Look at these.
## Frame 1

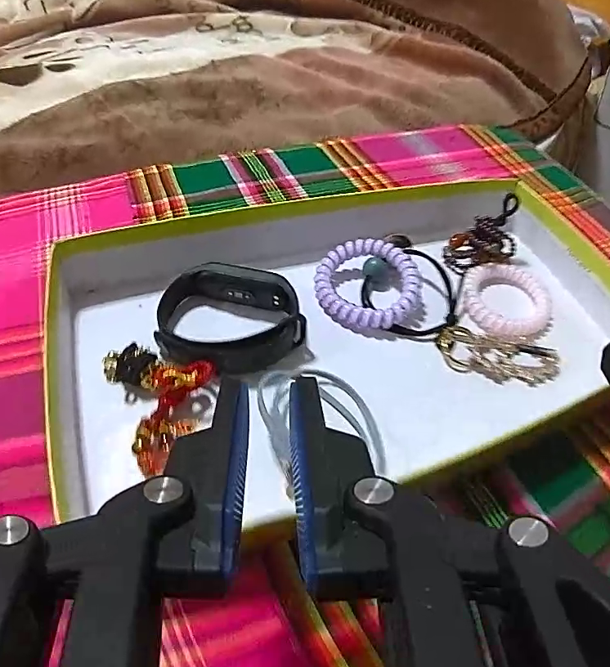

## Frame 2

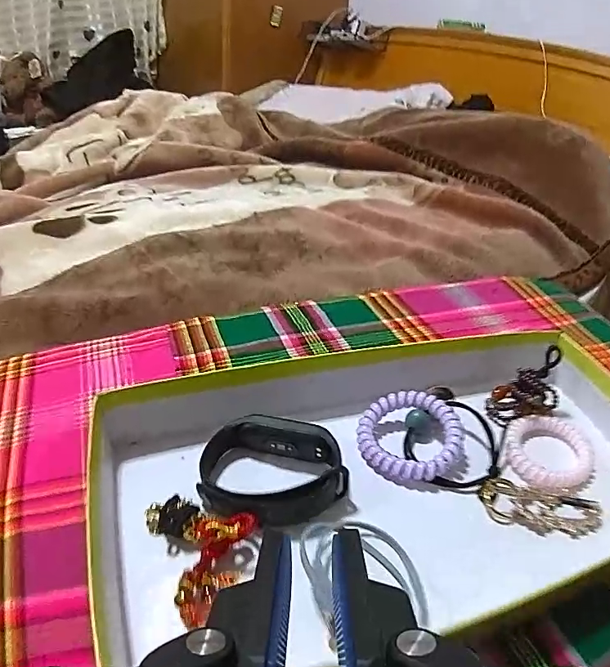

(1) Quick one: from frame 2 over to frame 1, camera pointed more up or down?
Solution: down
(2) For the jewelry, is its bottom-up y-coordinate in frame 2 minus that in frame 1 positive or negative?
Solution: negative
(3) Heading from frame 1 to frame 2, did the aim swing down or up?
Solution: up
